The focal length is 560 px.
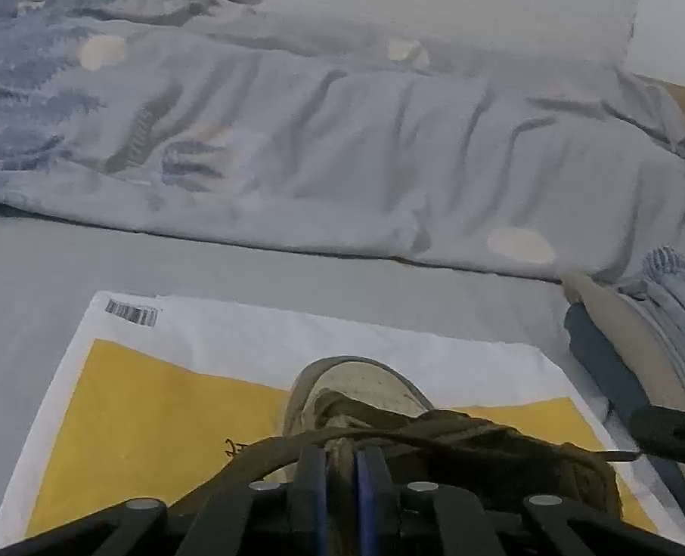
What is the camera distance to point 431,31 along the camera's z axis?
126.6cm

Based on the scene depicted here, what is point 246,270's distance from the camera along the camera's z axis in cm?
51.0

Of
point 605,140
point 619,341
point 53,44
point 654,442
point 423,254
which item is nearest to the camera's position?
point 654,442

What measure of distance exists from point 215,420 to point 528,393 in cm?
21.5

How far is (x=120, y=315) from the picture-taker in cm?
33.2

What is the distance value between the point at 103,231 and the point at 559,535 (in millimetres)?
517

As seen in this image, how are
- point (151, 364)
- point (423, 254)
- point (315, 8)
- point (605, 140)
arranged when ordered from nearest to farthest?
1. point (151, 364)
2. point (423, 254)
3. point (605, 140)
4. point (315, 8)

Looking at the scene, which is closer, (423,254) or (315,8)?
(423,254)

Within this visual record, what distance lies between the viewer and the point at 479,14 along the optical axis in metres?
1.271

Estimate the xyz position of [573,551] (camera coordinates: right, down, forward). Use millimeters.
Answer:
(34, 39, 70)

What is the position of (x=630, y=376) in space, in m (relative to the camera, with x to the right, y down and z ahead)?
(0.228, 0.074, 0.399)

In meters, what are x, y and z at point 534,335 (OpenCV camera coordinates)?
(0.188, 0.054, 0.530)

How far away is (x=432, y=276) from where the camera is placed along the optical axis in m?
0.615

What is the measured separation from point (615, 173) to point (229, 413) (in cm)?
77.8

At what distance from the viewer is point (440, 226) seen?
2.485ft

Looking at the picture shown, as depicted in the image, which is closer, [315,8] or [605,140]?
[605,140]

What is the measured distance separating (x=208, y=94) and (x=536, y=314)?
53.5cm

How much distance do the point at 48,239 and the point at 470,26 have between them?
1.160 metres

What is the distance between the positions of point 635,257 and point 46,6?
46.36 inches

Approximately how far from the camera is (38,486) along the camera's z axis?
20.1 cm

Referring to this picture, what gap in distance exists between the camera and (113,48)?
0.756 m

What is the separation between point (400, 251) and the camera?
2.088ft

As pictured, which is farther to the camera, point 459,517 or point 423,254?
point 423,254
